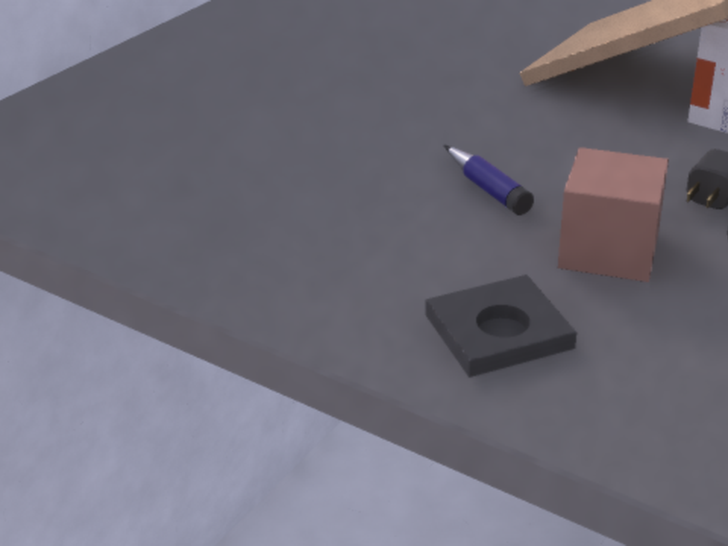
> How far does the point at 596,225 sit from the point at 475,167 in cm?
11.8 cm
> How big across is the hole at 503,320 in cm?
2.8 cm
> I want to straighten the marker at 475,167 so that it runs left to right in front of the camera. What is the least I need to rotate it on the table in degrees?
60°
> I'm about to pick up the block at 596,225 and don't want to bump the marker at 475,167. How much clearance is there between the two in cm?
2.6 cm
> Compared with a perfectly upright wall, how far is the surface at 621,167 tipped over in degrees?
90°
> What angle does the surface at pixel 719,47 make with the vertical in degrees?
0°
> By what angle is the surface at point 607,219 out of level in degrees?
90°
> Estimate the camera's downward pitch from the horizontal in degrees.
35°
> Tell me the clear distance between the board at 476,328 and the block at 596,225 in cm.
2.9 cm
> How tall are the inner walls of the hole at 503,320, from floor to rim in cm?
0.9 cm
